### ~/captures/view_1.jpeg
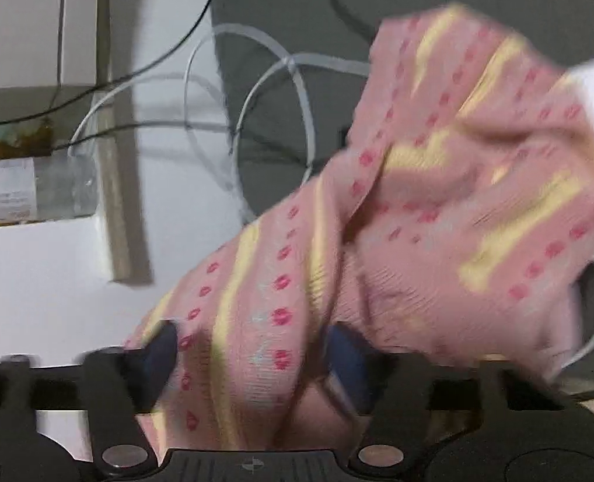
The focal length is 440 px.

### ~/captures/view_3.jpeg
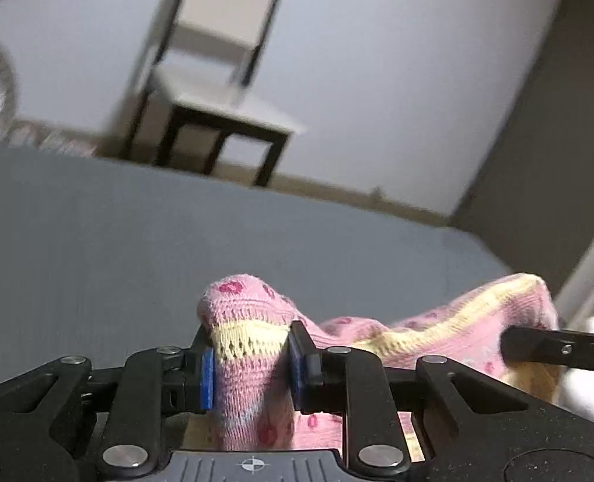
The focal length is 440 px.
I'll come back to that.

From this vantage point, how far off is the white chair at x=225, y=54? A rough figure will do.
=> 59 in
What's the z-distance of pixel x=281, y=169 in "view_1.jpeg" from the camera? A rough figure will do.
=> 17 in
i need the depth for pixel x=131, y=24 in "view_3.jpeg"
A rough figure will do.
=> 51 in
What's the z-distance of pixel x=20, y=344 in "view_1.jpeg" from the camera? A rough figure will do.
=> 14 in
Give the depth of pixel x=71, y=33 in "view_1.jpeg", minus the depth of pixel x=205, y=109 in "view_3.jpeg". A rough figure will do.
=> -30 in
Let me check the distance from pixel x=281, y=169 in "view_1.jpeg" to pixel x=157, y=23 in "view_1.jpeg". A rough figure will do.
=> 9 in
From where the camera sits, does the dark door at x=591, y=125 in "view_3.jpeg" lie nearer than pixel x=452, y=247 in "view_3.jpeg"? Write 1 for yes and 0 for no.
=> 0
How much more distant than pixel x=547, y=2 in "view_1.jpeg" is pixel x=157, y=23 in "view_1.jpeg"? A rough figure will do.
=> 10 in
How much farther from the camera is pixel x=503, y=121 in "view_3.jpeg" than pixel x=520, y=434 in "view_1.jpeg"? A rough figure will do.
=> 97 in
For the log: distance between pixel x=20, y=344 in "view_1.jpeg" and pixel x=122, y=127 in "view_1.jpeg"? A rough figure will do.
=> 10 in
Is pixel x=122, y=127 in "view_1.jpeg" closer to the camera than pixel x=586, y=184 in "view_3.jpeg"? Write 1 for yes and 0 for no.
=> 1
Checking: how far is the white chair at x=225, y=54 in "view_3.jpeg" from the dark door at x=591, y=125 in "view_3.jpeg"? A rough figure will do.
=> 84 in
